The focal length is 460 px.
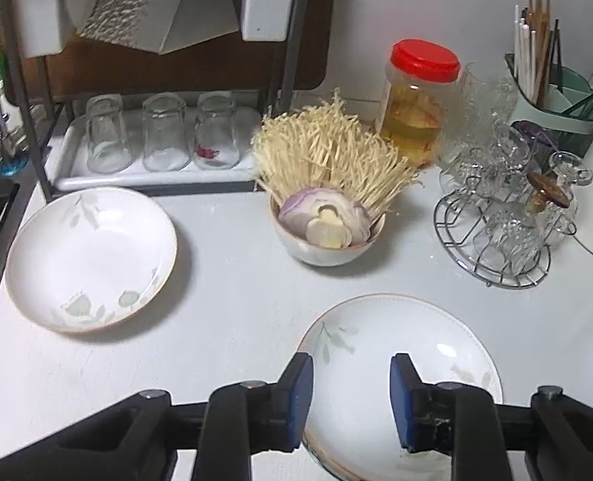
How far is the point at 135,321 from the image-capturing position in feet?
1.371

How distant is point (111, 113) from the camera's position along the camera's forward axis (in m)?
0.509

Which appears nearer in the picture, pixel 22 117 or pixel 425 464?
pixel 425 464

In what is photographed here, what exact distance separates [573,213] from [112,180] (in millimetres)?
562

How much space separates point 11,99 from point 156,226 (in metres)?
0.288

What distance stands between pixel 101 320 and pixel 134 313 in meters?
0.044

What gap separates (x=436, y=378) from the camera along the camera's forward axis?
399 mm

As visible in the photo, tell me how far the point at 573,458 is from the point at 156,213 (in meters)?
0.457

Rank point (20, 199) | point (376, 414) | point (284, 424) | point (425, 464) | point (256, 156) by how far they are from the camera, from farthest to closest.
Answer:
point (20, 199) > point (256, 156) > point (376, 414) > point (425, 464) > point (284, 424)

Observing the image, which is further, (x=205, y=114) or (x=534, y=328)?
(x=205, y=114)

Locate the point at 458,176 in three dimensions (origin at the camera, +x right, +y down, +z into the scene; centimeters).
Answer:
(19.5, -8.0, 53.0)

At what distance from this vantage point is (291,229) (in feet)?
1.415

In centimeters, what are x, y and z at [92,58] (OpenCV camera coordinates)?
(-24.9, -21.7, 47.9)

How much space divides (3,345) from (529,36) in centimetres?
68.4

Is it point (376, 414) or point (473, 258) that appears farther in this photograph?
point (473, 258)

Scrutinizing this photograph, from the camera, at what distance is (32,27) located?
0.352 metres

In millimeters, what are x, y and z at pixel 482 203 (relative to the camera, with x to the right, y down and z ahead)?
(212, -44, 496)

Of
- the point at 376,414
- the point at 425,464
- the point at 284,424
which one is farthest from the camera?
the point at 376,414

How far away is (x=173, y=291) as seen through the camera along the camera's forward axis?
44.8 cm

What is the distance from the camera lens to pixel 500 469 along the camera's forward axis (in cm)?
6.3

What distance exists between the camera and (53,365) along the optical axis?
0.373m

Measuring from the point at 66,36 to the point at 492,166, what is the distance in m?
0.488

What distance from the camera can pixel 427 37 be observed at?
1.902ft
